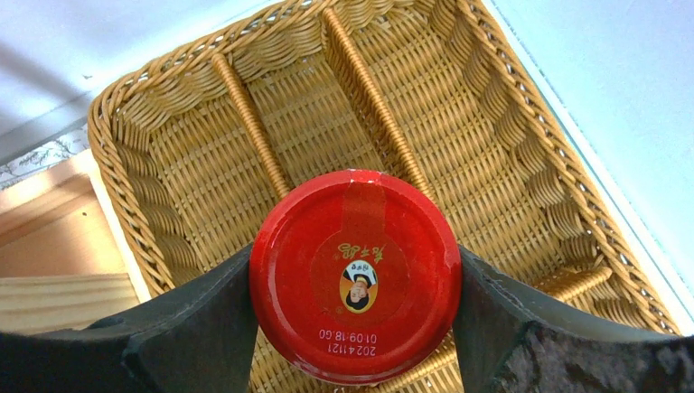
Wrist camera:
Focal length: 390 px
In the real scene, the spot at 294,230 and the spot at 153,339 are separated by 5.8 cm, point to point.
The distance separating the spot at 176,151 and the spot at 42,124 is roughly 14.6 cm.
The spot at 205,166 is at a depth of 32.2 cm.
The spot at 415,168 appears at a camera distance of 26.5 cm.
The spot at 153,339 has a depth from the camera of 6.6 cm.
